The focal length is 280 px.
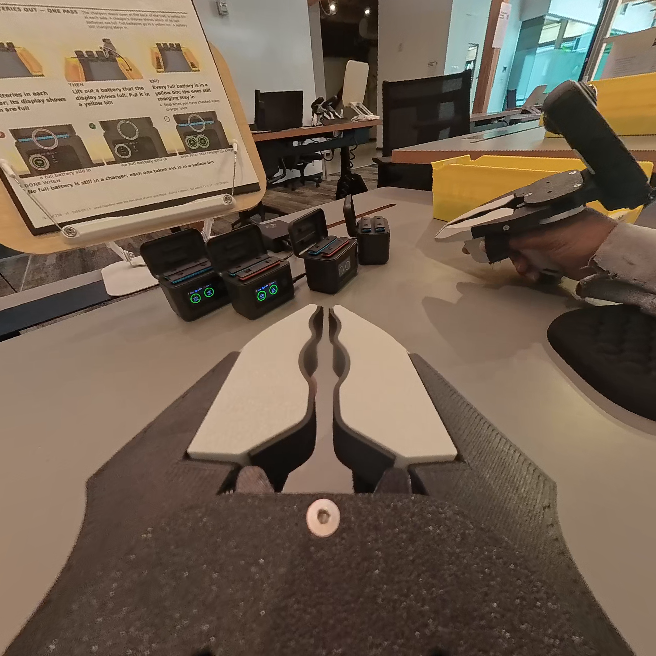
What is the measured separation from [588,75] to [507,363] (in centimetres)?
696.9

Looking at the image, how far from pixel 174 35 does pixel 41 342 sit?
1.434 ft

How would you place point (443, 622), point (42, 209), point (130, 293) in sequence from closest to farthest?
1. point (443, 622)
2. point (42, 209)
3. point (130, 293)

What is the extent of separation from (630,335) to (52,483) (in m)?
0.464

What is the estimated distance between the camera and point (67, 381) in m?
0.277

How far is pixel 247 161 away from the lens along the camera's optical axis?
42.3 cm

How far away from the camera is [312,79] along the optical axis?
441.9 centimetres

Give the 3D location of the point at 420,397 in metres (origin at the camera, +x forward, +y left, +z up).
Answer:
(0.079, -0.026, -0.020)

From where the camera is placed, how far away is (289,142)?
1768 mm

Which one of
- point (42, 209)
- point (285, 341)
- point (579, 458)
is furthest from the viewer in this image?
point (42, 209)

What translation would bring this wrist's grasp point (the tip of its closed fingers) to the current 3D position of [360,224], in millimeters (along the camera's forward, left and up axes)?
(285, -51, 151)

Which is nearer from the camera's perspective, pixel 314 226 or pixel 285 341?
pixel 285 341

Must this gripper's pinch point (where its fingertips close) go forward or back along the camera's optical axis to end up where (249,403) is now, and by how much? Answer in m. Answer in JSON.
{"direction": "back", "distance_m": 0.068}

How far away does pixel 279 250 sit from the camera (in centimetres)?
50.3

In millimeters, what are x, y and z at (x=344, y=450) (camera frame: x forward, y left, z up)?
(73, -4, -32)

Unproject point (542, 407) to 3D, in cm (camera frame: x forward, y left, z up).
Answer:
(20.8, -16.3, -6.0)

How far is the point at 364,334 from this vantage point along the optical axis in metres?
0.105

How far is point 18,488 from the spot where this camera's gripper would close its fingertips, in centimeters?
25.4

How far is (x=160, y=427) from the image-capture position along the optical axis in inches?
2.70

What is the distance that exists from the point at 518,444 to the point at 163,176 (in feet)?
1.611

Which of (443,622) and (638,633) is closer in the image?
(443,622)

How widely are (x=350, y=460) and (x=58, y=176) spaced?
46.6 cm

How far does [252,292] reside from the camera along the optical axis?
0.315 meters

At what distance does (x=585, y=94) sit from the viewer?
22.4cm

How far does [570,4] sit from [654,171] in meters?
7.811

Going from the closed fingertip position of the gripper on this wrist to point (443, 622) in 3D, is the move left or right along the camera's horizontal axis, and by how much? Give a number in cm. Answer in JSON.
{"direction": "right", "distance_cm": 1.7}

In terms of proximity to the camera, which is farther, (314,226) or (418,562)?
(314,226)
